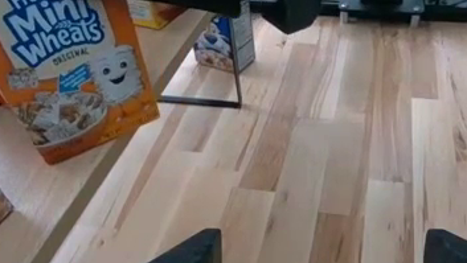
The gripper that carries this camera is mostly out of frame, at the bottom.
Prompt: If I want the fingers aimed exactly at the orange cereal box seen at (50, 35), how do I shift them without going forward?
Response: Translate 4.9 in left and 1.9 in up.

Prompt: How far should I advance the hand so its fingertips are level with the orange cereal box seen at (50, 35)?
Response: Close to 4.6 in.

